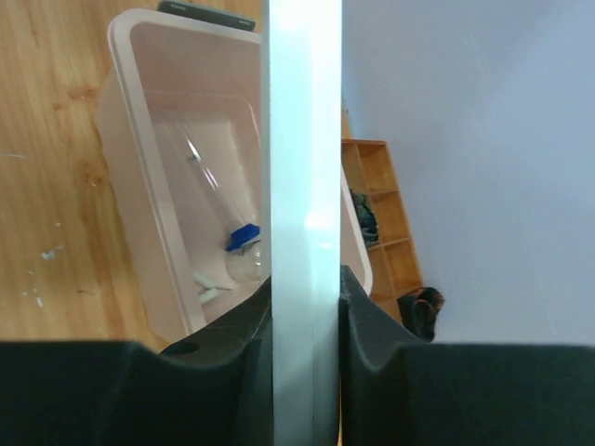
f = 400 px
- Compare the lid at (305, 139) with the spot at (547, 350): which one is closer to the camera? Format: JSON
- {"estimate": "spot at (547, 350)"}
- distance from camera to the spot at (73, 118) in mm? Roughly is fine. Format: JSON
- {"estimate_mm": 413}
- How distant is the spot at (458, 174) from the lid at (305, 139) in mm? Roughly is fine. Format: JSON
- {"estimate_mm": 567}
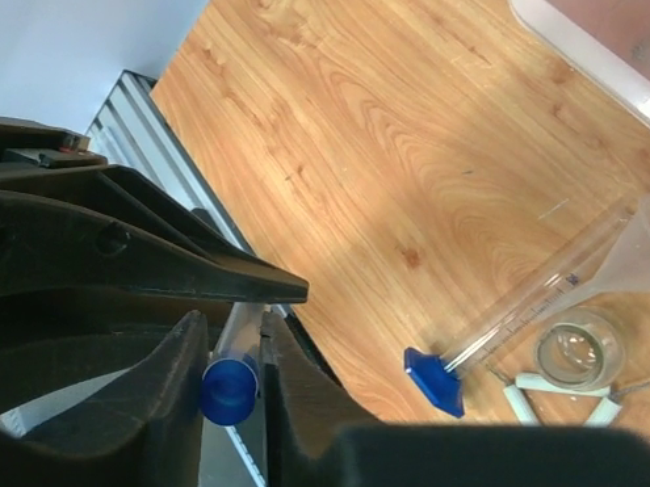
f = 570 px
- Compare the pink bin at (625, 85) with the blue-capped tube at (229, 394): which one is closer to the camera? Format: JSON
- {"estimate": "blue-capped tube"}
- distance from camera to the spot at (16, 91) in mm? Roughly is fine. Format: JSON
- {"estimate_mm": 579}
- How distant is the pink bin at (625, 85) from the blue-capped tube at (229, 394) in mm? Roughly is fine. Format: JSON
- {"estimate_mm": 212}
